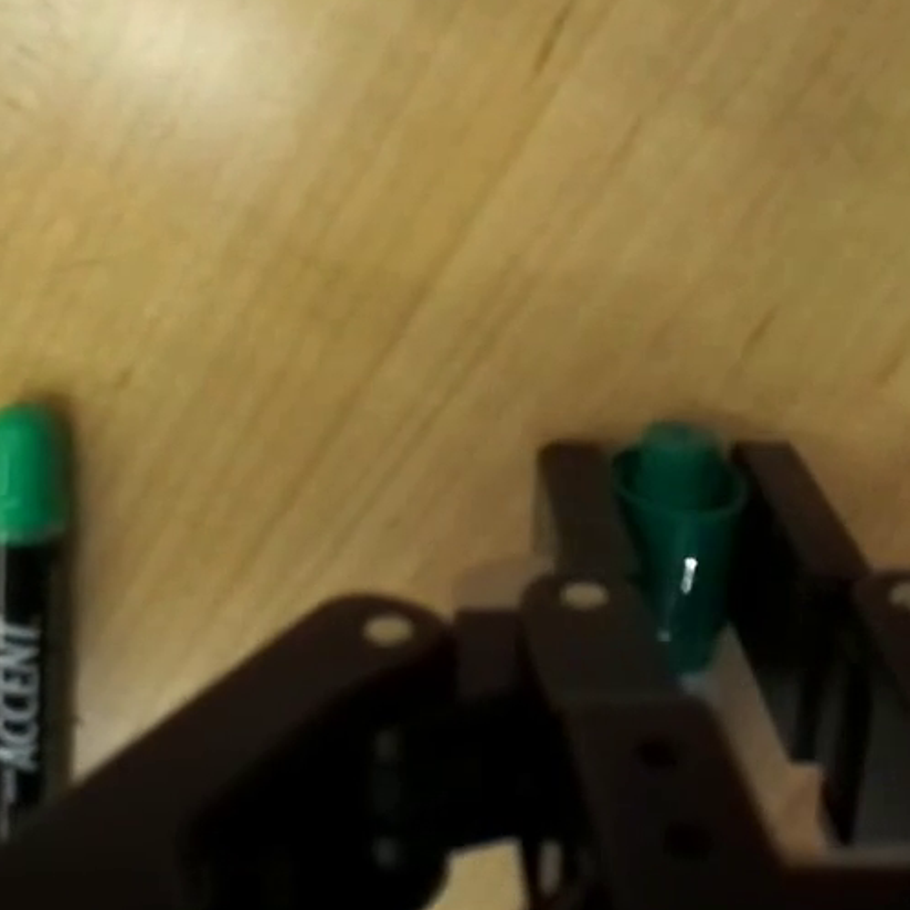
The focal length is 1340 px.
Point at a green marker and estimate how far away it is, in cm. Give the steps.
Pixel: (684, 549)
Endpoints: (668, 422), (715, 647)
Apparent size = sqrt((715 - 668)^2 + (647 - 422)^2) = 230 px
Real size ≈ 2.7 cm
Distance from the camera = focal length * real size / apparent size = 1340 * 2.7 / 230 = 15.7 cm
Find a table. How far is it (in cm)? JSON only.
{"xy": [362, 103], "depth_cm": 15.7}
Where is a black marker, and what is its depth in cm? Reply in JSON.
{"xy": [19, 649], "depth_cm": 16.5}
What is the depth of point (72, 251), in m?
0.160
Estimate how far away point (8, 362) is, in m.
0.165
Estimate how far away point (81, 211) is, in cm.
15.9
